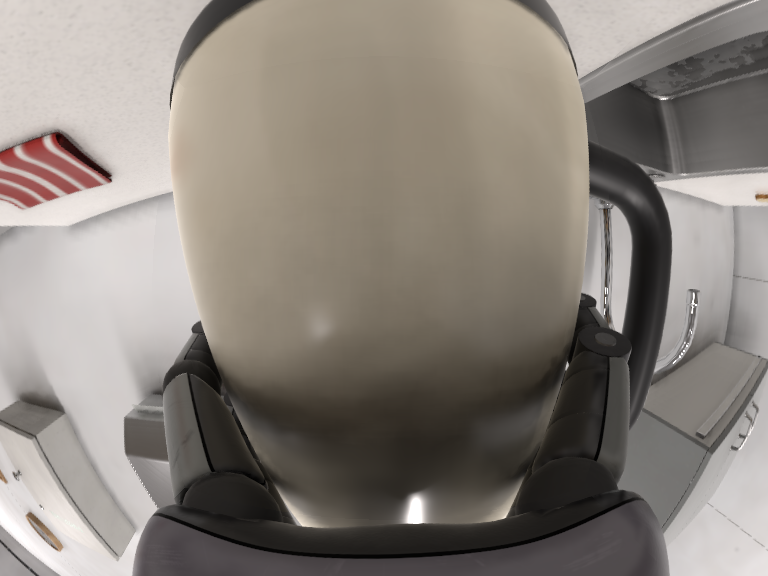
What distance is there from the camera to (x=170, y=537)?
0.81 inches

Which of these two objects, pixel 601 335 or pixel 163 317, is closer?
pixel 601 335

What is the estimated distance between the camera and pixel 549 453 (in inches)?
1.64

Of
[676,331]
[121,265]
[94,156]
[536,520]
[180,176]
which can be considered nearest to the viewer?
[536,520]

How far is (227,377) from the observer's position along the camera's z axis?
67 millimetres

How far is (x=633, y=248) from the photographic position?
0.10 meters

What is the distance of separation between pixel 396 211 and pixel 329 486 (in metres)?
0.07

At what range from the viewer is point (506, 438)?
60 mm

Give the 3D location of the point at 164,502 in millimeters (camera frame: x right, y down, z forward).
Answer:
(-398, 389, 326)

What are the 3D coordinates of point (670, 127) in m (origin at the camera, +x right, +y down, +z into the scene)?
(0.603, -0.338, 0.340)

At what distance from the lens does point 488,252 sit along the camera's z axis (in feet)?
0.15

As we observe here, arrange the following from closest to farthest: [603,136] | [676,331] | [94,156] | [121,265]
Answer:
1. [94,156]
2. [603,136]
3. [121,265]
4. [676,331]

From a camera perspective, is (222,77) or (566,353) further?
(566,353)

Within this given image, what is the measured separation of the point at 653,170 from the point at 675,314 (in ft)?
1.75

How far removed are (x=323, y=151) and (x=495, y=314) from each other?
0.04m

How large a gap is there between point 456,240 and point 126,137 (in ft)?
0.99

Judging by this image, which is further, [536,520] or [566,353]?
[566,353]

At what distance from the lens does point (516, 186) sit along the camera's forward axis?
0.143 feet

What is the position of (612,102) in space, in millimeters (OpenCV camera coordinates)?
(398, -323, 331)

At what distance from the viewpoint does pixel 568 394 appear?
0.178 feet

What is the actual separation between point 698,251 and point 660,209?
1.07m

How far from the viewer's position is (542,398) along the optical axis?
0.06 metres

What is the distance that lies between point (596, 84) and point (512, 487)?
0.28 metres
